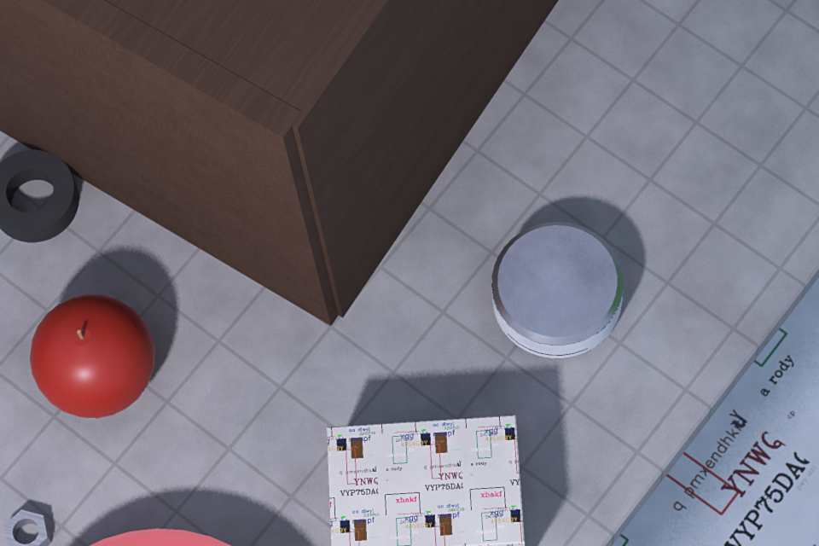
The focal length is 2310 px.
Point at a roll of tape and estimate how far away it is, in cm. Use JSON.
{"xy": [47, 216], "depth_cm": 154.2}
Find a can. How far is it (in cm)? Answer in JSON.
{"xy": [557, 290], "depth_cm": 148.7}
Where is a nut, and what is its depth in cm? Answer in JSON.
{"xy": [24, 520], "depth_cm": 147.8}
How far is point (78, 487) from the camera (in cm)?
149.3
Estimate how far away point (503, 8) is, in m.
1.49
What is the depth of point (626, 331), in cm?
151.1
